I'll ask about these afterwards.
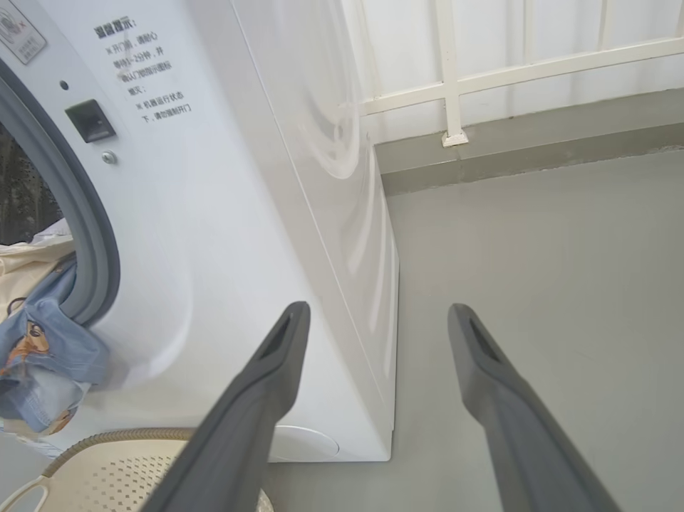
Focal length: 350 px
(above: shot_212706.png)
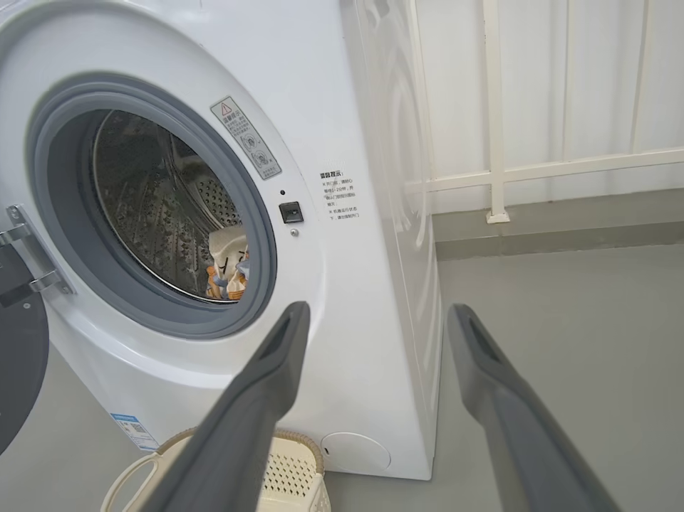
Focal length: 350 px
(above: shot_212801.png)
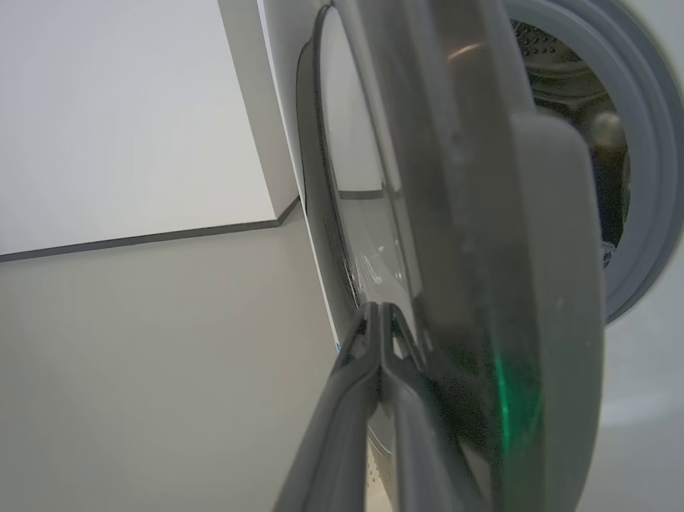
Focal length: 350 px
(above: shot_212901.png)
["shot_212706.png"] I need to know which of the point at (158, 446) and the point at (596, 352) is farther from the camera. point at (596, 352)
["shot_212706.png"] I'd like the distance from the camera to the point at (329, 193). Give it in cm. 31.6
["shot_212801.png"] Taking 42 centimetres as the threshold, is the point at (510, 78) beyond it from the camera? Yes.
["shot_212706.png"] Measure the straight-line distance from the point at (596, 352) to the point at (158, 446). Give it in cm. 56.8
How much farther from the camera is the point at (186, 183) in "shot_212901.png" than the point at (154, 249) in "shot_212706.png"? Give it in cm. 125.1
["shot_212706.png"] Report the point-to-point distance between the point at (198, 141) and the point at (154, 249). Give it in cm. 11.2
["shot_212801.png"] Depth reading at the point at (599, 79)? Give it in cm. 85.3
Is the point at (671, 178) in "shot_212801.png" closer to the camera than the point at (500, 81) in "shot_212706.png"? No.
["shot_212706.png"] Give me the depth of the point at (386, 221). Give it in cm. 63.7
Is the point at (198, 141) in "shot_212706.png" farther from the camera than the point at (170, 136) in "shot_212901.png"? No.
